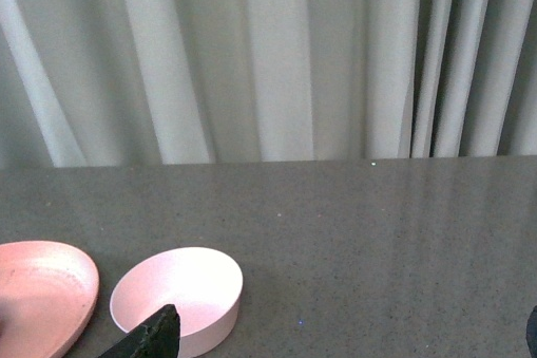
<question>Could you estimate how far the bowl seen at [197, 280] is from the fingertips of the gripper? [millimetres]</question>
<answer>362</answer>
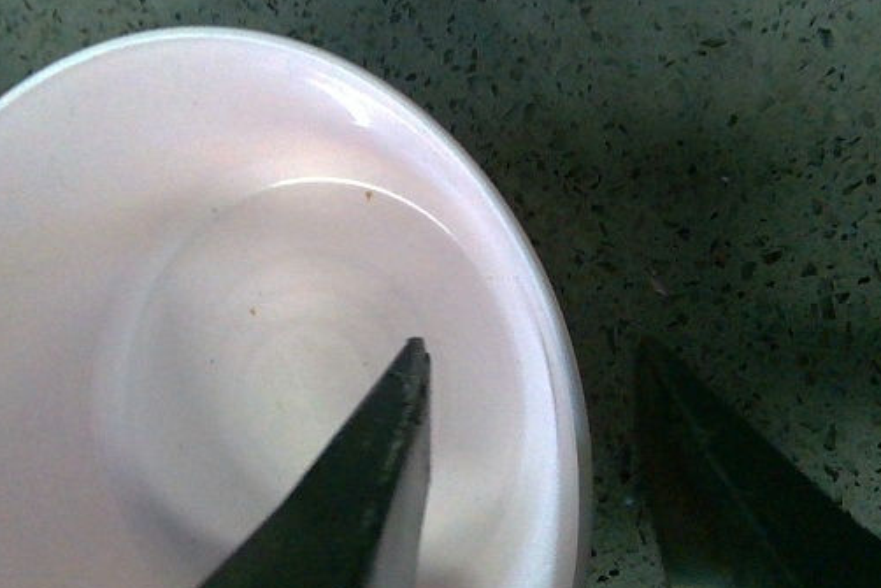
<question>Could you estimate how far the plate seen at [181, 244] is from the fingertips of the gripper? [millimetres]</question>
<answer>79</answer>
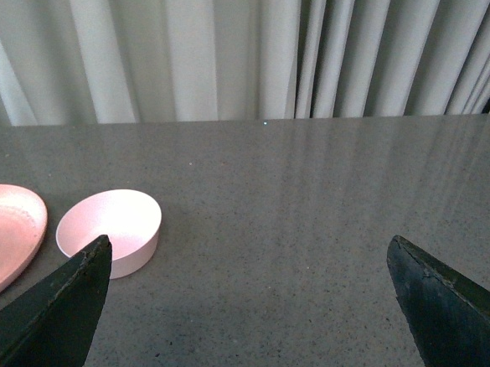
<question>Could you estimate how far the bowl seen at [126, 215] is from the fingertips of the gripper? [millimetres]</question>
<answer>363</answer>
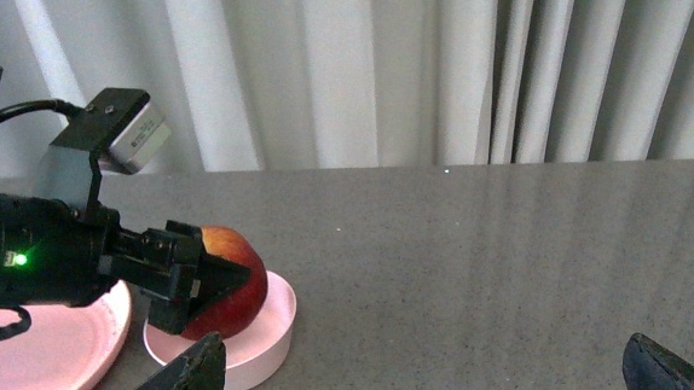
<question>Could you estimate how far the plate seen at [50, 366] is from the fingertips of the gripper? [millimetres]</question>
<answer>410</answer>
